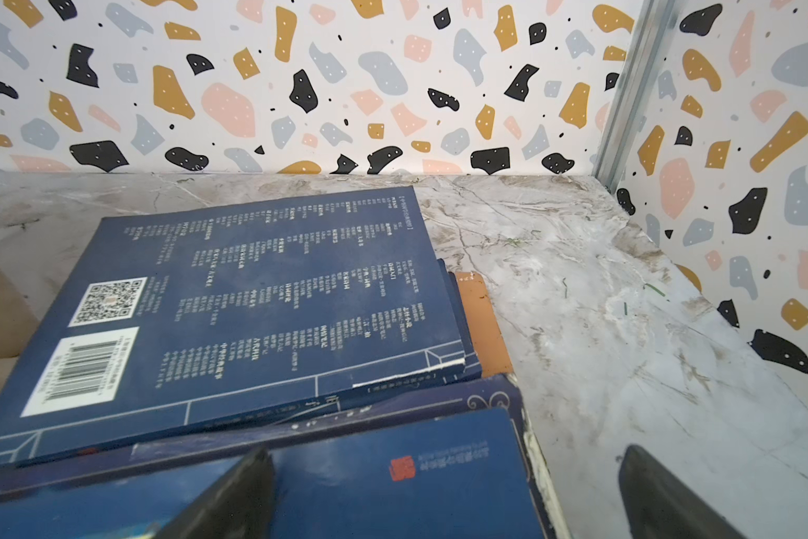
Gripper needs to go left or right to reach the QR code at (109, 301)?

left

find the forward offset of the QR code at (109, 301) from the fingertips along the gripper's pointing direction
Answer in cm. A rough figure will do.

Around 8 cm forward.

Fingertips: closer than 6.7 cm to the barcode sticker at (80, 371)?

Nope

